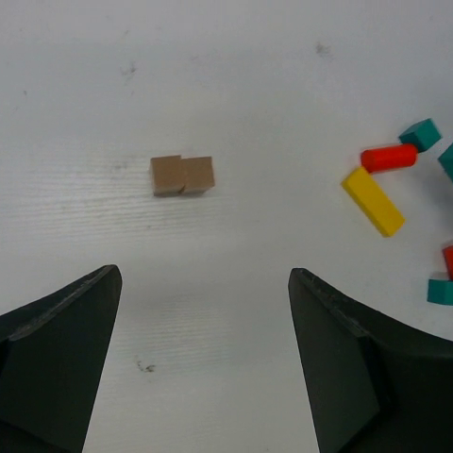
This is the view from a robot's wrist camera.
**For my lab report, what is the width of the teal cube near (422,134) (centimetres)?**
2.9

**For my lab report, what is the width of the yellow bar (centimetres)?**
2.9

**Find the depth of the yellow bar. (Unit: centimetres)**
36.9

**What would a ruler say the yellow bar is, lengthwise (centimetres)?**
7.6

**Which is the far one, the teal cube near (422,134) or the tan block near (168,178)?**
teal cube

